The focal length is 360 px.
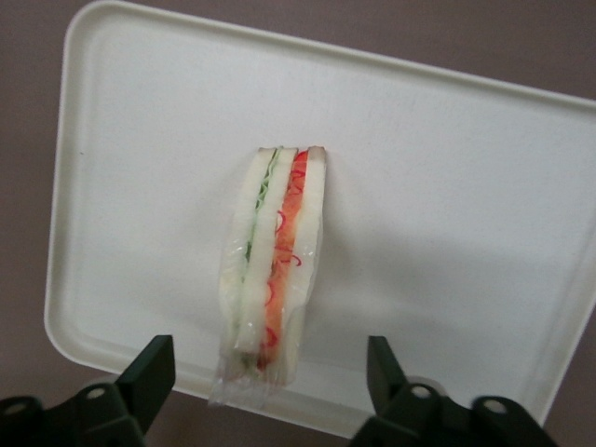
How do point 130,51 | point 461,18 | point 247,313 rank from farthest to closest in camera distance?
point 130,51 > point 461,18 > point 247,313

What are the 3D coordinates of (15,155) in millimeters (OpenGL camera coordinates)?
(-216, 55, -272)

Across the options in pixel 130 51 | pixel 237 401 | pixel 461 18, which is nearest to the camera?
pixel 461 18

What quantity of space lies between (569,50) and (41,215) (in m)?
0.382

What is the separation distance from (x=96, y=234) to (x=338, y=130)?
19.8 centimetres

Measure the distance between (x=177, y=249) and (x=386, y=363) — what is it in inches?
7.57

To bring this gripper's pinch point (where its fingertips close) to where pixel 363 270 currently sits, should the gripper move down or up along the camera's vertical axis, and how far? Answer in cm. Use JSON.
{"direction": "up", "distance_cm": 2.2}

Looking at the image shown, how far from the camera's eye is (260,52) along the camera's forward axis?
0.778 feet

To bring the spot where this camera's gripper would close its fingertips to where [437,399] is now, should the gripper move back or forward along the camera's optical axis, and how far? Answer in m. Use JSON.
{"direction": "back", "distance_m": 0.060}

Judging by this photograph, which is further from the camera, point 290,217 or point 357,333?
point 357,333

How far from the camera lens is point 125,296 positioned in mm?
283

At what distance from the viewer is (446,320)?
0.847 feet

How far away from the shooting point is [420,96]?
232mm

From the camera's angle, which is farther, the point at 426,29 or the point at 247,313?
the point at 426,29

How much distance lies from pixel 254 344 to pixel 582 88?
0.813 ft

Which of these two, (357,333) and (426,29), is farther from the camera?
(357,333)

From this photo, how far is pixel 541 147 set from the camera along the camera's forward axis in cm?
22.9

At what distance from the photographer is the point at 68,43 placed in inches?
9.46

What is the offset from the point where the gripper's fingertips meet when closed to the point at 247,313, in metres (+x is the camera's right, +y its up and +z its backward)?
(-0.016, 0.008, -0.027)

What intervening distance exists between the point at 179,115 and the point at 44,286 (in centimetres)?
18.1

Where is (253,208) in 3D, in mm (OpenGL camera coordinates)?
(-26, 11, -202)

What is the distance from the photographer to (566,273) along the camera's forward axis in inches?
9.56

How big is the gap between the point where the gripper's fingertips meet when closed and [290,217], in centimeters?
6.8

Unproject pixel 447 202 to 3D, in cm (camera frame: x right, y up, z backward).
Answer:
(9.9, 1.7, -24.2)

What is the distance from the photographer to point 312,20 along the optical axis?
0.230 metres

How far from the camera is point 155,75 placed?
247 millimetres
